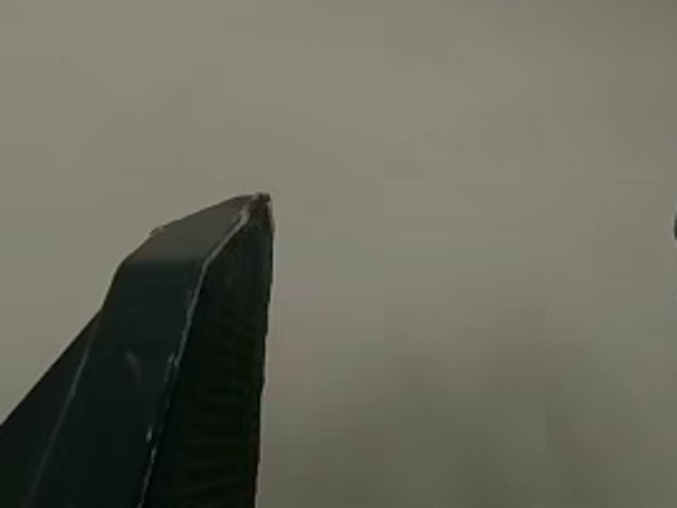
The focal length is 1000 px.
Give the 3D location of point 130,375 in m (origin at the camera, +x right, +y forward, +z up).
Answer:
(-0.014, 0.070, -0.008)

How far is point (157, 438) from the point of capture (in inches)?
2.58

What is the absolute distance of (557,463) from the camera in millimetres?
119

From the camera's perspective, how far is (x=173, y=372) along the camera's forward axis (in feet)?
0.23

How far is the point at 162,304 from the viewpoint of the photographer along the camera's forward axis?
0.07m

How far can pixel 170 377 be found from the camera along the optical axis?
69mm

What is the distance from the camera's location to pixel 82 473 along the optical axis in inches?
2.54

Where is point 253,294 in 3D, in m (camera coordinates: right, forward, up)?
(-0.008, 0.092, -0.003)

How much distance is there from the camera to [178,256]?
8.1 centimetres

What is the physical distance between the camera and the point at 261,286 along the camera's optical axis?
0.10 meters

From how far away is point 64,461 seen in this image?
0.07 metres
